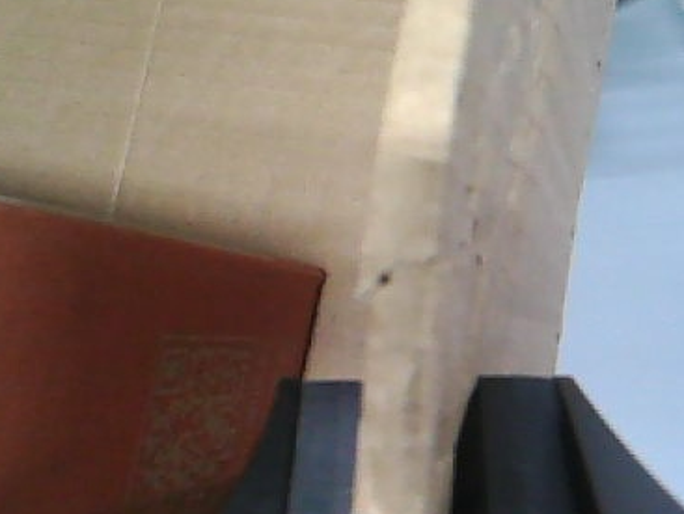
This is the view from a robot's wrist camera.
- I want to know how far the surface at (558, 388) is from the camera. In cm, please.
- 10.0 cm
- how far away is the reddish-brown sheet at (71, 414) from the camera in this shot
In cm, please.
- 15.8 cm
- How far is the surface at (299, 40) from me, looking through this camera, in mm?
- 298 mm
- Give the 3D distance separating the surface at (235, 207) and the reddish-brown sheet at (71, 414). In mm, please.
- 142 mm
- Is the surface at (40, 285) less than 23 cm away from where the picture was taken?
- yes
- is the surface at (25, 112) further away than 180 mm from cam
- yes
